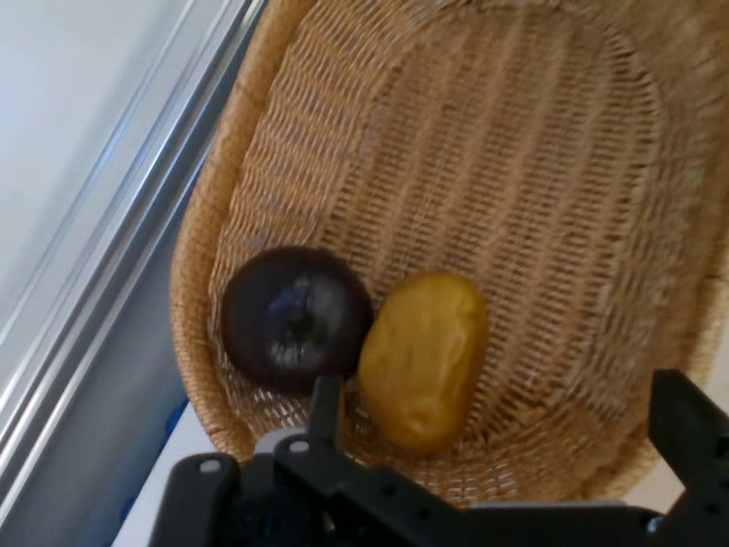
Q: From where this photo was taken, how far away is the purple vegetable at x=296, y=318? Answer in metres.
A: About 0.343 m
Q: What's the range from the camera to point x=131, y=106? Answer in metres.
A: About 0.503 m
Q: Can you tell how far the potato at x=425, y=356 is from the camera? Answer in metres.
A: About 0.334 m
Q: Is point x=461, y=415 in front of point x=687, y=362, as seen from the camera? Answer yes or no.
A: No
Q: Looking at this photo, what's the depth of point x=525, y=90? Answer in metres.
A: About 0.402 m
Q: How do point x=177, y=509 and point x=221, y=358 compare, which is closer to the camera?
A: Point x=177, y=509
